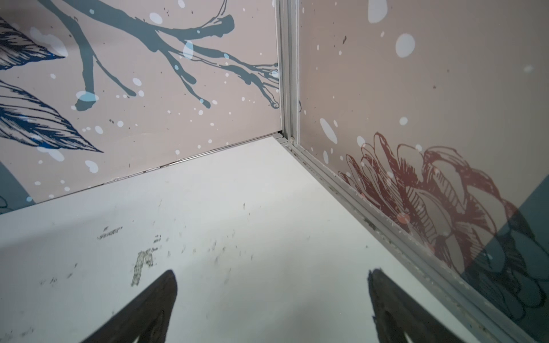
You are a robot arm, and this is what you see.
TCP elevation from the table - 5 inches
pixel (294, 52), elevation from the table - 7 inches
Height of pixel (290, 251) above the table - 0 inches
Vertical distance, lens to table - 9 inches
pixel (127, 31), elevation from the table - 9 inches
